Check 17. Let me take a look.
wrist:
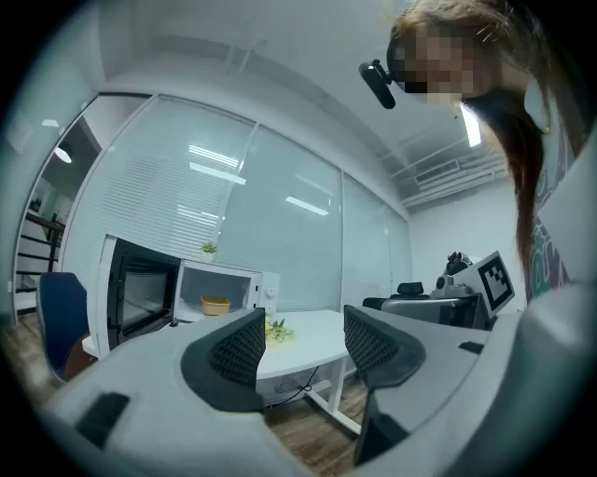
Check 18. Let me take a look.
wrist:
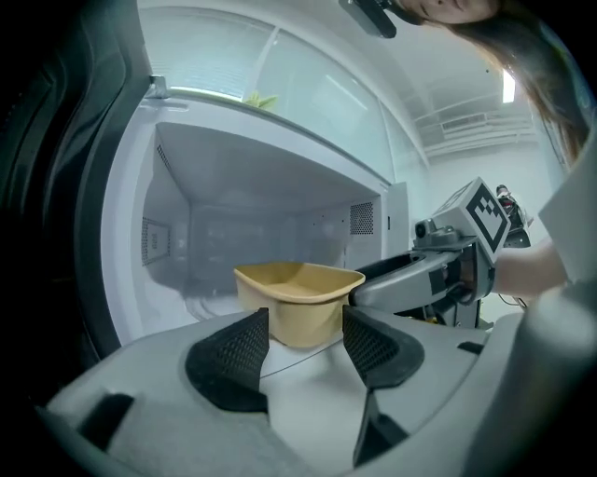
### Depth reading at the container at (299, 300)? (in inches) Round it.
Roughly 3 inches

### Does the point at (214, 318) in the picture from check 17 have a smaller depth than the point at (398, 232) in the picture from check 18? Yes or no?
Yes

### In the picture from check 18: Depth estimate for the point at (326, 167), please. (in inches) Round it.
Roughly 5 inches

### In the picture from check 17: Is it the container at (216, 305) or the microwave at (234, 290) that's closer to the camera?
The container

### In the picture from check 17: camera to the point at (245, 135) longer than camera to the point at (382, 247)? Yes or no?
No

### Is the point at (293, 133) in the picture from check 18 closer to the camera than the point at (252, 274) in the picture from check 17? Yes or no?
Yes

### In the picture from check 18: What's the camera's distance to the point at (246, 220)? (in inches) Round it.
Roughly 13 inches

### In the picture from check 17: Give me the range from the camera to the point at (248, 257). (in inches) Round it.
Roughly 34 inches

